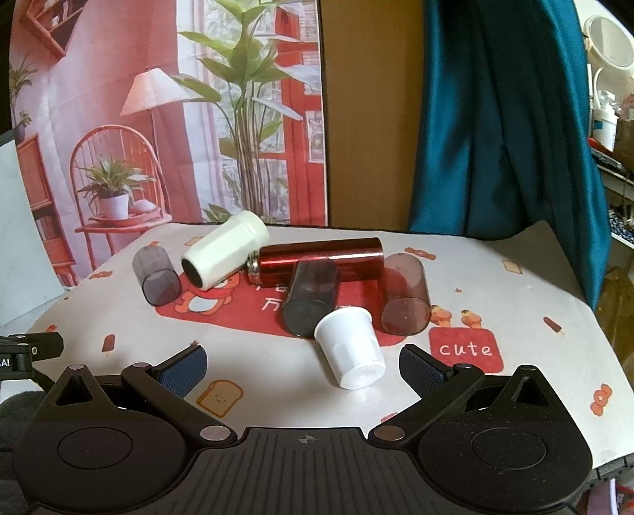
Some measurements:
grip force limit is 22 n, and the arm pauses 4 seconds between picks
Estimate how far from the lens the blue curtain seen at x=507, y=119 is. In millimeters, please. 356 mm
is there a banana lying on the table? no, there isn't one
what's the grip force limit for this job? 22 n
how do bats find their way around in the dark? many bats use echolocation, making high-pitched calls and listening for the echoes.
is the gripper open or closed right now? the gripper is open, with its two fingers well apart.
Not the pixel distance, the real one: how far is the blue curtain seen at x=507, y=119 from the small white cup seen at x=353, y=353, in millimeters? 457 mm
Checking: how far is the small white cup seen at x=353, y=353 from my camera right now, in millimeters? 273 mm
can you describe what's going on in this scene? a black two-fingered gripper is facing a table with a cartoon-patterned cover, where several cups and a shiny red cylinder are grouped together. behind the table there's a pink room backdrop with plants and a chair, and a teal curtain hangs to the right.
